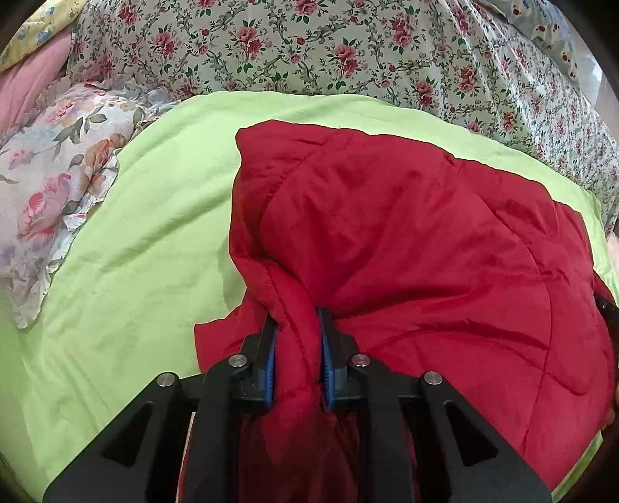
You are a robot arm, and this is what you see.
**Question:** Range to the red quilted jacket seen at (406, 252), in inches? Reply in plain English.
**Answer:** Looking through the camera, the red quilted jacket seen at (406, 252) is about 3.5 in away.

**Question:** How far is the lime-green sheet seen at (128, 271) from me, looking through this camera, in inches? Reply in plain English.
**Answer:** The lime-green sheet seen at (128, 271) is at a depth of 7.4 in.

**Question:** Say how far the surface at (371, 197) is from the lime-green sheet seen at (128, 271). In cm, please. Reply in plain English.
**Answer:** A string stretched from the surface at (371, 197) to the lime-green sheet seen at (128, 271) would measure 21.9 cm.

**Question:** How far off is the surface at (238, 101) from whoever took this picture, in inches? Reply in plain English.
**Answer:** In this image, the depth of the surface at (238, 101) is roughly 11.3 in.

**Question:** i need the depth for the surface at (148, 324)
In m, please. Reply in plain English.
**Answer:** The range from the camera to the surface at (148, 324) is 0.162 m.

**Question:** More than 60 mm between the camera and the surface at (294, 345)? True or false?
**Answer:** True.

